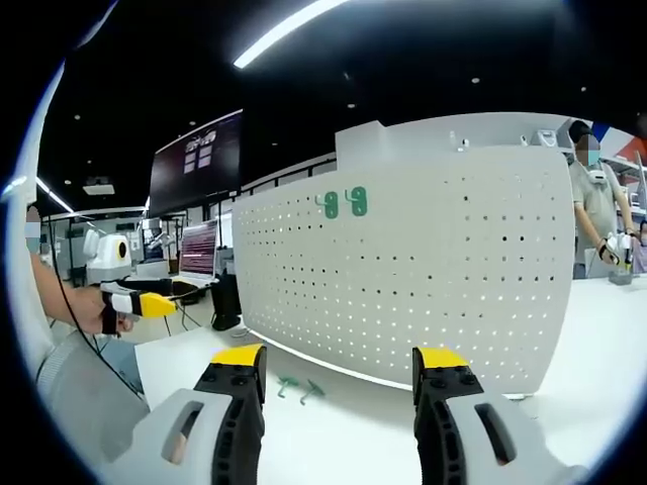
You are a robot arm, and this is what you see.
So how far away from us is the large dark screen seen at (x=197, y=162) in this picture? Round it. About 0.67 meters.
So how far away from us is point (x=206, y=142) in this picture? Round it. About 0.66 meters.
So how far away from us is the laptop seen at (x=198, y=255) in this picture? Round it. About 0.78 meters.
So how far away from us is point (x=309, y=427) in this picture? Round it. About 0.23 meters.
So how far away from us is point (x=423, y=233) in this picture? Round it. About 0.27 meters.
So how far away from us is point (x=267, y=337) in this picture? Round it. About 0.50 meters.
